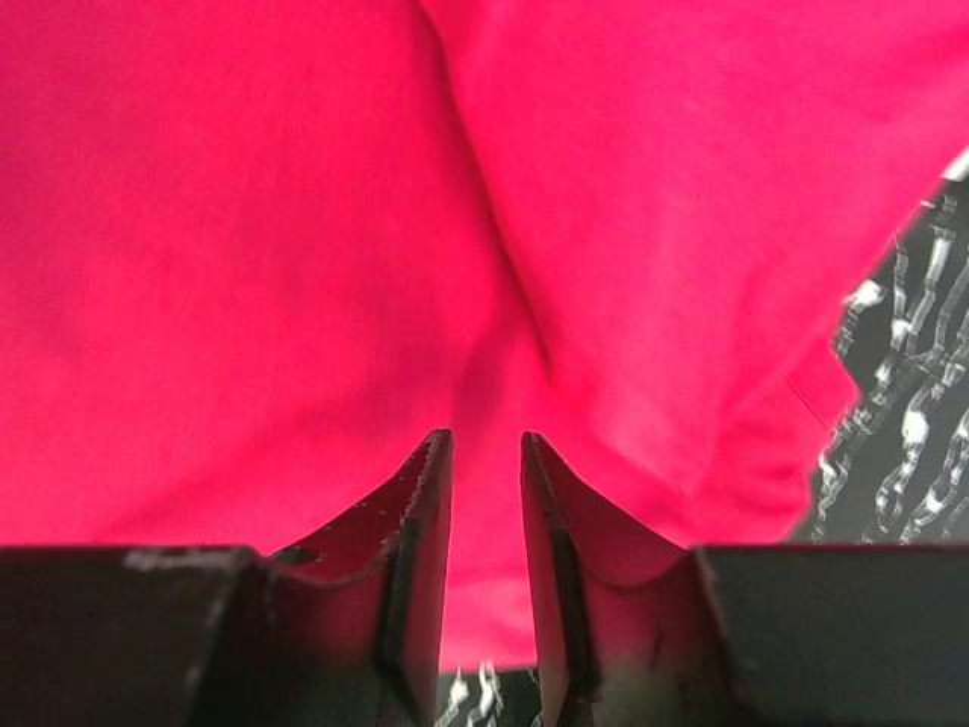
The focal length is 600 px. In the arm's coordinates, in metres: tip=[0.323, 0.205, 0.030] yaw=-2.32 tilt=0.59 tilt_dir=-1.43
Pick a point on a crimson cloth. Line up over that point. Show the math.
Crimson cloth: at (311, 234)
Spot straight below the gripper: (451, 406)
Error right in the picture ≈ -0.033 m
Error up in the picture ≈ 0.051 m
Picture right, in the arm's axes = (cos(yaw), sin(yaw)) = (cos(-2.32), sin(-2.32)) = (-0.681, -0.732)
Picture up, in the arm's axes = (-sin(yaw), cos(yaw)) = (0.732, -0.681)
Move = error right × picture right + error up × picture up = -0.033 × (-0.681, -0.732) + 0.051 × (0.732, -0.681) = (0.060, -0.011) m
Target = tip + move = (0.323, 0.205) + (0.060, -0.011) = (0.383, 0.194) m
Length of the move = √(0.060² + (-0.011)²) = 0.061 m
Lined up already (within 0.02 m)? 0.061 ≥ 0.02, so no
